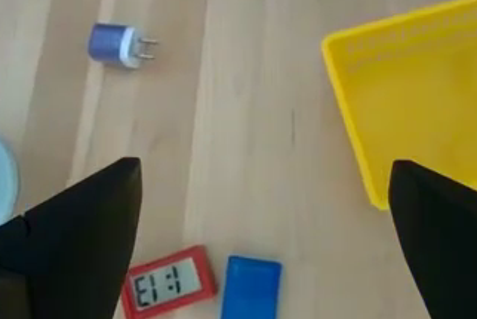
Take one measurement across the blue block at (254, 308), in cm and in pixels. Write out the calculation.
True size ≈ 3.4 cm
Edges: (223, 305), (276, 311)
Size in the image = √((276 − 223)² + (311 − 305)²) = 53 px
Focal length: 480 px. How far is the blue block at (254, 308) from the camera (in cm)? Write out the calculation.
Distance = focal length × true size / size in the image = 480 × 3.4 / 53 = 30.8 cm
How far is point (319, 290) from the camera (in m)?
0.316
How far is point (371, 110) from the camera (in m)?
0.345
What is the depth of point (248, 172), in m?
0.348
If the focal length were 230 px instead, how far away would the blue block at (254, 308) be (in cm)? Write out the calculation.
Distance = focal length × true size / size in the image = 230 × 3.4 / 53 = 14.8 cm
